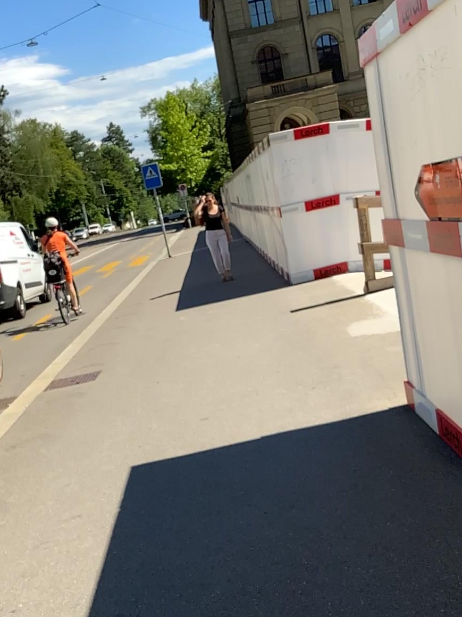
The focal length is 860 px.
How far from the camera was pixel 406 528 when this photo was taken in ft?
11.3

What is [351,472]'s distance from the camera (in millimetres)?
4193

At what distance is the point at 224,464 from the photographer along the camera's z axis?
4676 millimetres

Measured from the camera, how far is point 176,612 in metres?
3.04

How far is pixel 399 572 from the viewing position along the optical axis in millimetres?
3055

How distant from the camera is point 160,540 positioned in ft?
12.3
